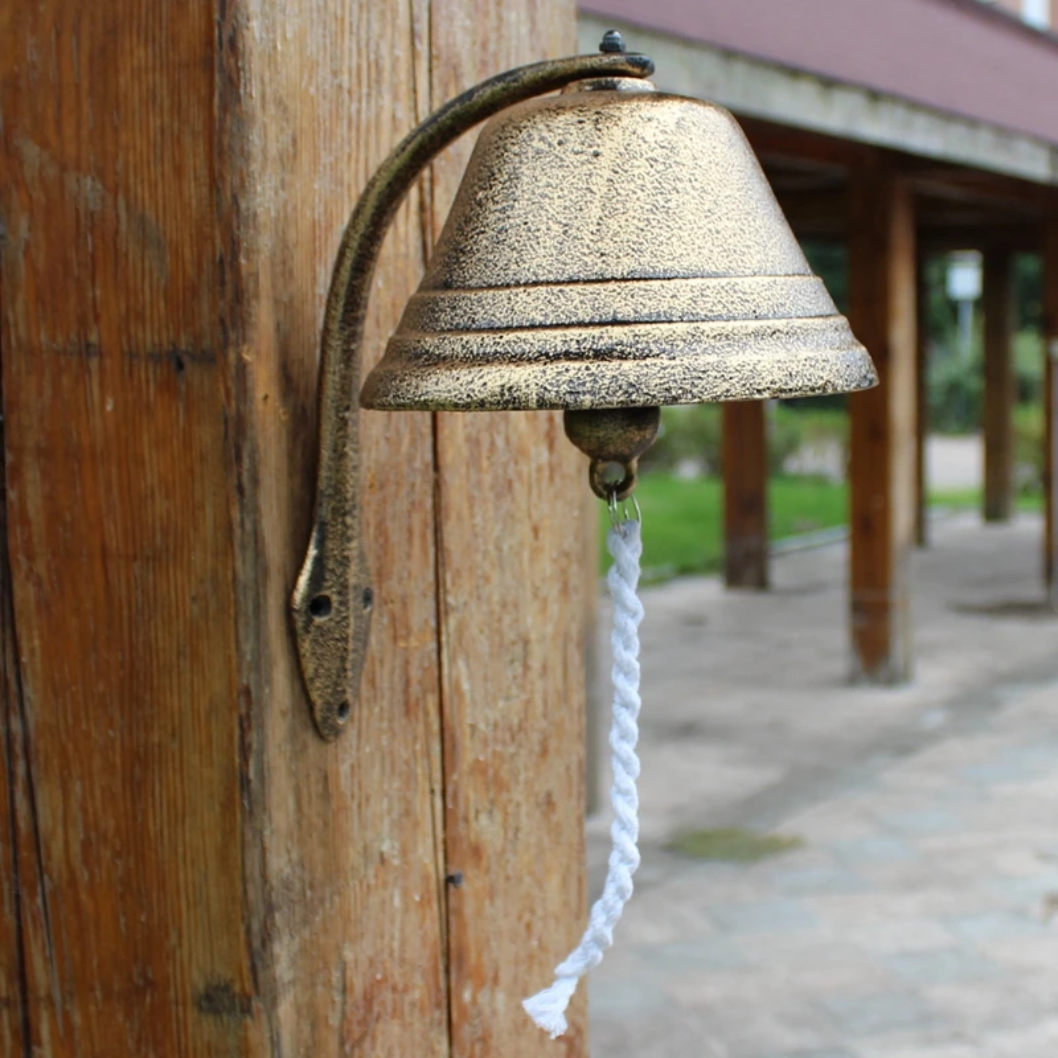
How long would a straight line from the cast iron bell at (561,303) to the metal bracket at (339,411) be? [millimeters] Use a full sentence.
The actual distance between the cast iron bell at (561,303) and the metal bracket at (339,411) is close to 82 millimeters.
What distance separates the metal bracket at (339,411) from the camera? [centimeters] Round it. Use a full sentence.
The estimated depth of the metal bracket at (339,411) from the camera is 68 centimeters.
